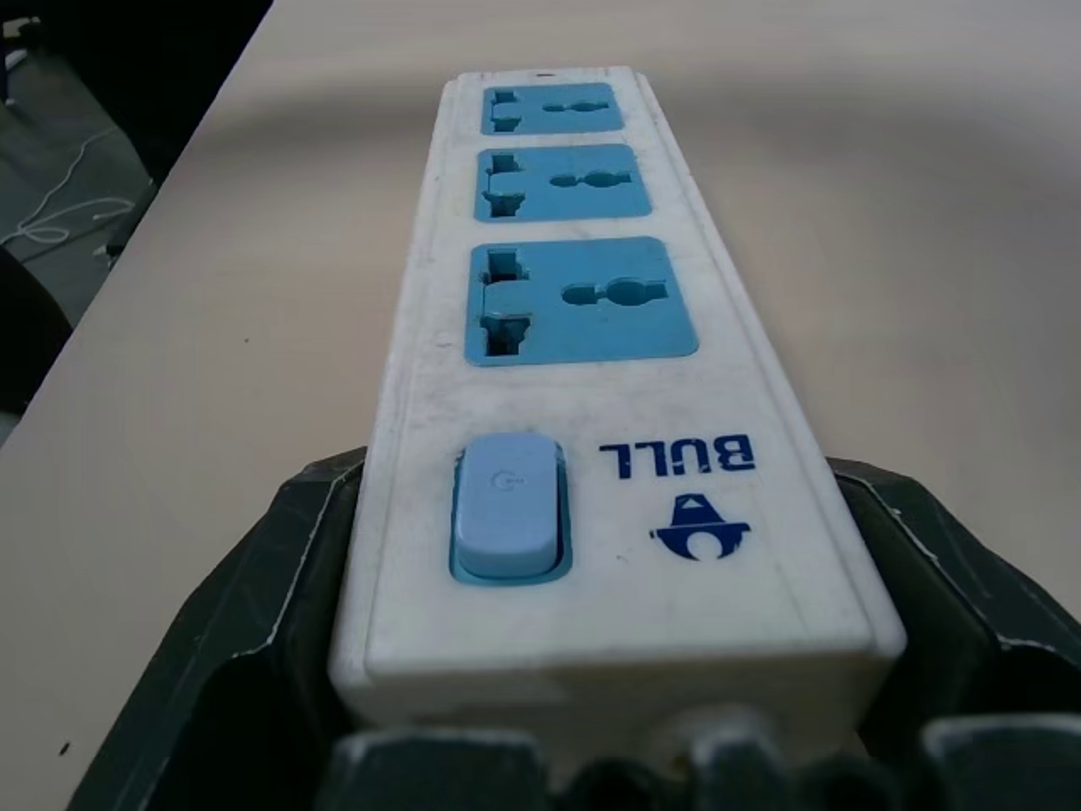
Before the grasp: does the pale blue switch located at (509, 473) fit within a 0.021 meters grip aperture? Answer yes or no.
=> yes
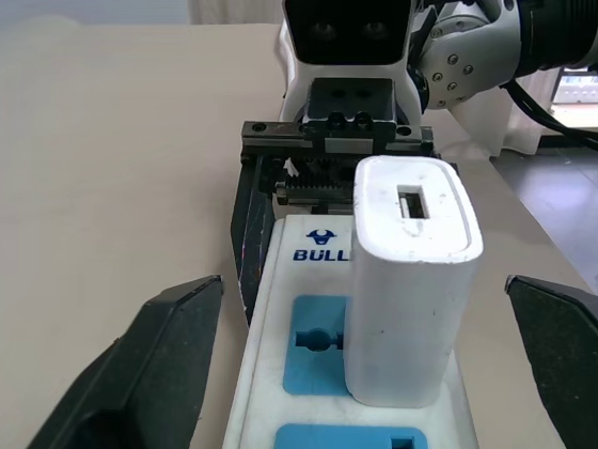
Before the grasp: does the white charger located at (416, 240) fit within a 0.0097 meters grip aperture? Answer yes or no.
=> no
